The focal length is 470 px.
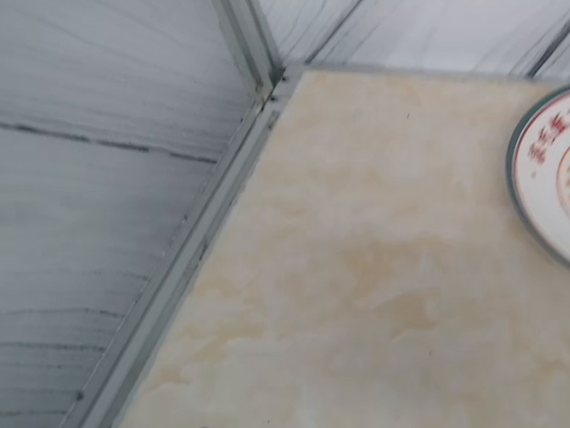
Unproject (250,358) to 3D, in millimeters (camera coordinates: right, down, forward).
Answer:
(-15, 80, 305)

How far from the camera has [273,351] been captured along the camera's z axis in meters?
0.302

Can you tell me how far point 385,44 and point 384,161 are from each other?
0.132 metres

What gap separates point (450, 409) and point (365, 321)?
7.0cm

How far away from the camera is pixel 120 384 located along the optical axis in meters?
0.330

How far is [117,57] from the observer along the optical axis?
1.283ft

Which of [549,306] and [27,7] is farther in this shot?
[27,7]

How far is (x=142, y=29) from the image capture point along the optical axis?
0.398 meters

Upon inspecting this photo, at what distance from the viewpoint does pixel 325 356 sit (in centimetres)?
28.9

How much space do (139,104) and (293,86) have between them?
0.417 ft

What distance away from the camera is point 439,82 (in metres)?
0.392

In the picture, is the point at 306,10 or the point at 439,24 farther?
the point at 306,10

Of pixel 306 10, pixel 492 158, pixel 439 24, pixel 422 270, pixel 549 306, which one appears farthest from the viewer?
pixel 306 10

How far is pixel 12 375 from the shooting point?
37.0 centimetres

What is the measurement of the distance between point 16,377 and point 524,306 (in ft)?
1.056

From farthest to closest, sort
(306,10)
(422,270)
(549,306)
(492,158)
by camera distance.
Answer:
(306,10)
(492,158)
(422,270)
(549,306)

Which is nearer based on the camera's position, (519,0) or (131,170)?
(519,0)

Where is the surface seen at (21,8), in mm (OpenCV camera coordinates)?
(-148, -118, 340)

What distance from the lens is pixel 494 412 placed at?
0.237 meters

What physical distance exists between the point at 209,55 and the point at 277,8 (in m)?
0.075

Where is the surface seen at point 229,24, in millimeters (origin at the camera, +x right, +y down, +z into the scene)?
(-42, -154, 433)

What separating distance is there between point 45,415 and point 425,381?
25.0 centimetres

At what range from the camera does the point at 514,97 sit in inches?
13.97
